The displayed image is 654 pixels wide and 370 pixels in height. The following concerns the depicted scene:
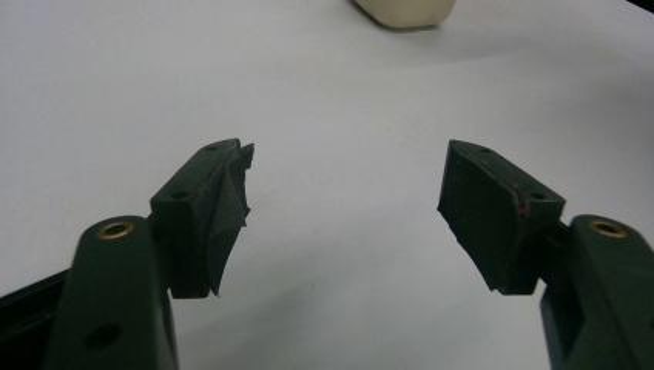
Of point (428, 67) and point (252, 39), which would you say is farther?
point (428, 67)

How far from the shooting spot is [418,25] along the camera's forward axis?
0.292 meters

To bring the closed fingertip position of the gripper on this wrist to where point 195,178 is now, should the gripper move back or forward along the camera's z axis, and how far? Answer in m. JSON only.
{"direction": "back", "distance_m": 0.025}

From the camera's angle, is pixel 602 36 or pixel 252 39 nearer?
pixel 252 39

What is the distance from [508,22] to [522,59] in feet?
0.270

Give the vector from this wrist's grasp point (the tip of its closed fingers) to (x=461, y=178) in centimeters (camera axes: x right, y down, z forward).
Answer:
(3.4, 0.3, -1.1)

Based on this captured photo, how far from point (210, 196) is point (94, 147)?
11.0cm

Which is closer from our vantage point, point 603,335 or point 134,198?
point 603,335

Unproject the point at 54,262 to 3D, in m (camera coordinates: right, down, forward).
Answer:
(-0.099, 0.028, 0.120)

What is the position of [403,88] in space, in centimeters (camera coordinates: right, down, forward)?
(5.4, -6.9, 23.7)

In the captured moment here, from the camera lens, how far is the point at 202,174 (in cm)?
8.3

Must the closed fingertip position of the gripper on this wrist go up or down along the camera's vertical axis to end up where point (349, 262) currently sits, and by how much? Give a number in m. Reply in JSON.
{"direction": "down", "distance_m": 0.038}

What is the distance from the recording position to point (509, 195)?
3.05 inches

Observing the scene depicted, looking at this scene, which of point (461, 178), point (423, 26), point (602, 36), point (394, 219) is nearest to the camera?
point (461, 178)

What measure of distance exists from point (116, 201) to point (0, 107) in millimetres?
84

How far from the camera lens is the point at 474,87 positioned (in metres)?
0.258

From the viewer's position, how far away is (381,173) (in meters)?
0.180

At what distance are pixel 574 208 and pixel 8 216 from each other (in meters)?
0.272

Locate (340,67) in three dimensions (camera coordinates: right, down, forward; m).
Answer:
(0.009, -0.085, 0.240)

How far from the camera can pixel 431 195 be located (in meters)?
0.177

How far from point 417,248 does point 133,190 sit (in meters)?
0.129

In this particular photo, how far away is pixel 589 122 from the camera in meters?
0.258

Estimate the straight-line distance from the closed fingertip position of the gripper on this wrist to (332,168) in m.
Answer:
0.068

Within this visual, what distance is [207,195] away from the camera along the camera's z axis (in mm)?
80

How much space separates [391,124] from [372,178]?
0.163ft

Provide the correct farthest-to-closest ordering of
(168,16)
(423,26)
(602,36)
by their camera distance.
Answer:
1. (602,36)
2. (423,26)
3. (168,16)

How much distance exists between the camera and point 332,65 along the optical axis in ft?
0.784
